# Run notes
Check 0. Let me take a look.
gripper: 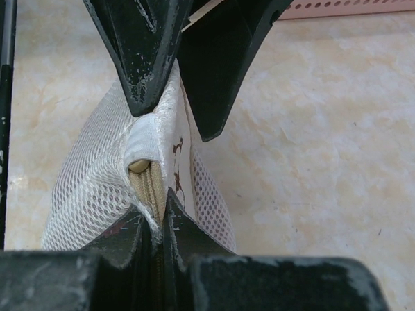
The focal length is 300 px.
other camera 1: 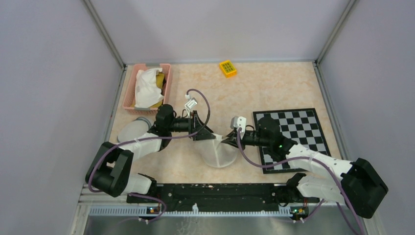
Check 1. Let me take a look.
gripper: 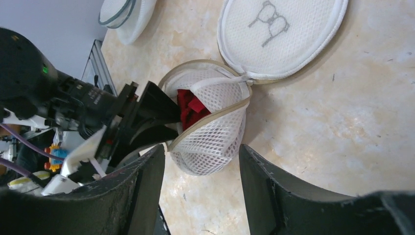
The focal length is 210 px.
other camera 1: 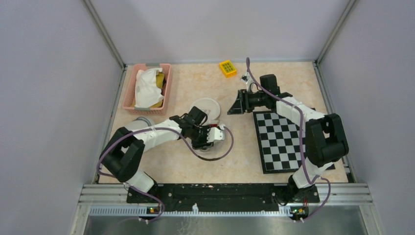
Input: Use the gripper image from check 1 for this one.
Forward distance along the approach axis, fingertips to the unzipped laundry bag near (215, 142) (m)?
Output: The unzipped laundry bag near (215, 142): 0.046 metres.
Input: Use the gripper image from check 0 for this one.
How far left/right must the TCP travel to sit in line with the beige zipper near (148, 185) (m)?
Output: Should be 0.003 metres left.
